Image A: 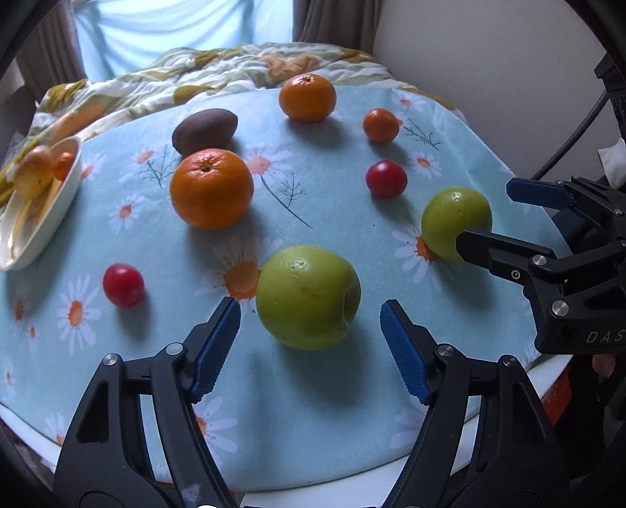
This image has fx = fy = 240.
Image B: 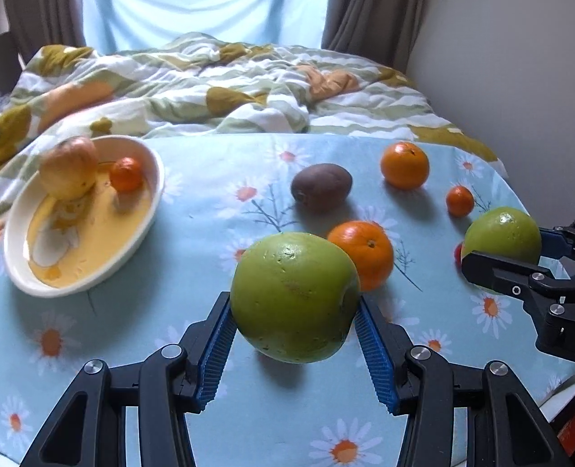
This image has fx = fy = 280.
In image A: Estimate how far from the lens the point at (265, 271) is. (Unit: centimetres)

11.0 centimeters.

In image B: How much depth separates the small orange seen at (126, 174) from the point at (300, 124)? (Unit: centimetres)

41.0 centimeters.

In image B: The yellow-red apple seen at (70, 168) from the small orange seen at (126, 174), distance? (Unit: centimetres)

6.3 centimeters.

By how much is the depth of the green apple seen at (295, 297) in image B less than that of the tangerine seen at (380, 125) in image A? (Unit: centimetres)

11.7 centimeters.

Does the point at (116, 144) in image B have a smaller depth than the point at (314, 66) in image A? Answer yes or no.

Yes.

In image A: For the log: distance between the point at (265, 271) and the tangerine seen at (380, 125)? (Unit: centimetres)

17.9 centimeters.

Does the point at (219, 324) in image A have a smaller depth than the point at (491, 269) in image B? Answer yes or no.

Yes.

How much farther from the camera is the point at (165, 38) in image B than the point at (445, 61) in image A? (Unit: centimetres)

49.5 centimeters.

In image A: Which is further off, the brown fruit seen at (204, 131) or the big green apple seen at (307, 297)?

The brown fruit.

